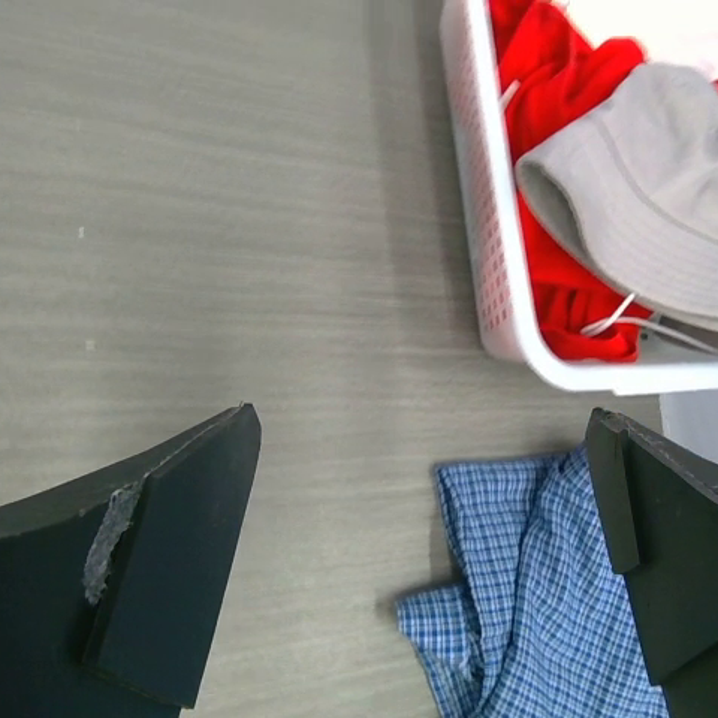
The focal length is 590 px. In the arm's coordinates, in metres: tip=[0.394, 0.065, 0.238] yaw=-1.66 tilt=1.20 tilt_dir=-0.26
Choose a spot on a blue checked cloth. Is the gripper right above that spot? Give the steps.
Blue checked cloth: pixel (533, 639)
Going straight down, the gripper lands at: (277, 484)
Gap right in the image: about 0.150 m
Gap up in the image: about -0.088 m
Image right, in the arm's axes = (cos(yaw), sin(yaw)) = (cos(-1.66), sin(-1.66)) = (-0.089, -0.996)
Image up, in the arm's axes = (-sin(yaw), cos(yaw)) = (0.996, -0.089)
Move = gap right * image right + gap up * image up = 0.150 * (-0.089, -0.996) + (-0.088) * (0.996, -0.089) = (-0.101, -0.142) m
Target = tip + move = (0.394, 0.065) + (-0.101, -0.142) = (0.293, -0.077) m
Distance to move = sqrt((-0.101)^2 + (-0.142)^2) = 0.174 m
Lined up (within 0.02 m)? 0.174 >= 0.02, so no
